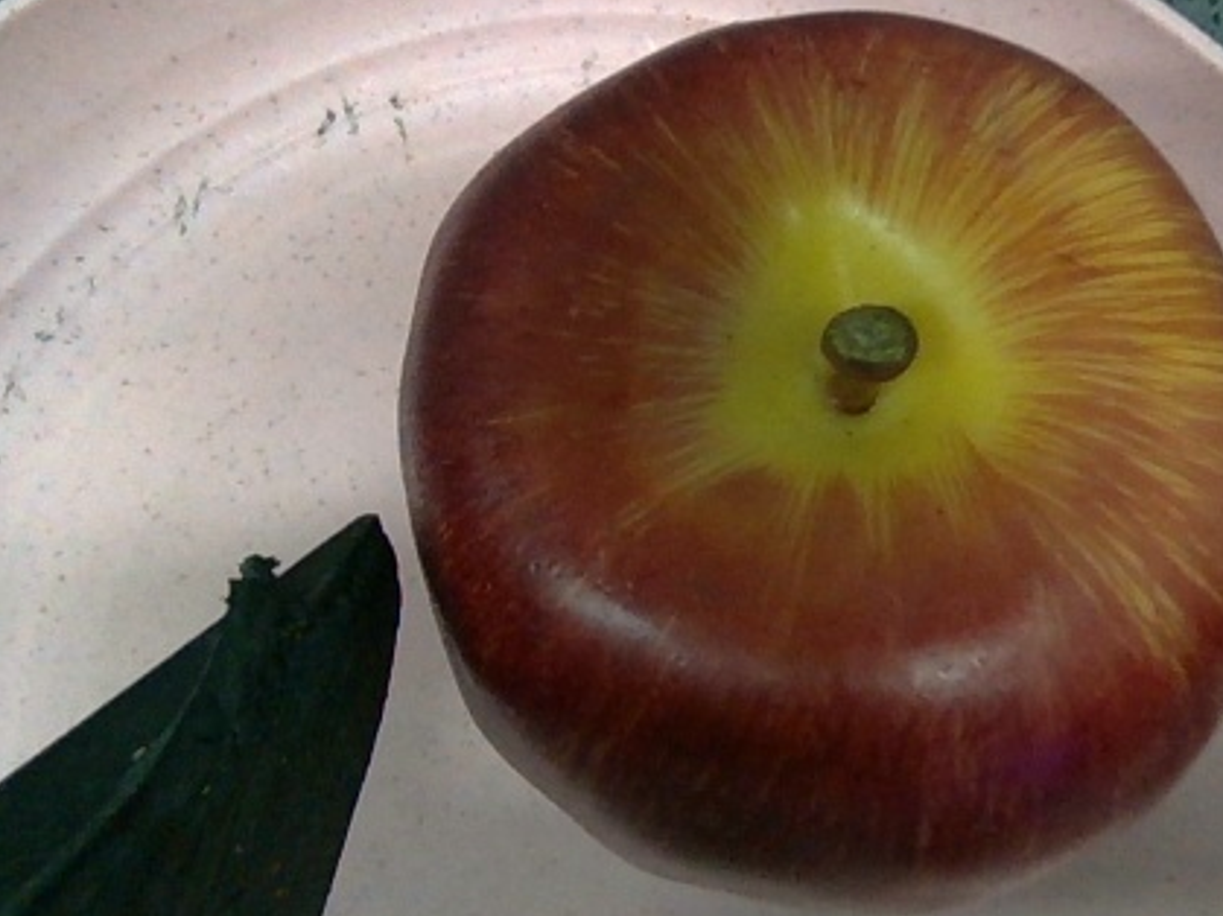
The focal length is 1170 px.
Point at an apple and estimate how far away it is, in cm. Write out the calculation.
Location: (836, 415)
Edges: (713, 30), (972, 893)
Apparent span = √((972 − 713)² + (893 − 30)²) = 901 px
Real span ≈ 7.0 cm
Distance from the camera = focal length × real span / apparent span = 1170 × 7.0 / 901 = 9.1 cm
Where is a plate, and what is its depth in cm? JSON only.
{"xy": [135, 217], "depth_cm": 15.4}
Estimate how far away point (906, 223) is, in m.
0.088
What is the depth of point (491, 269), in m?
0.090
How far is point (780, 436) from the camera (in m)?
0.084
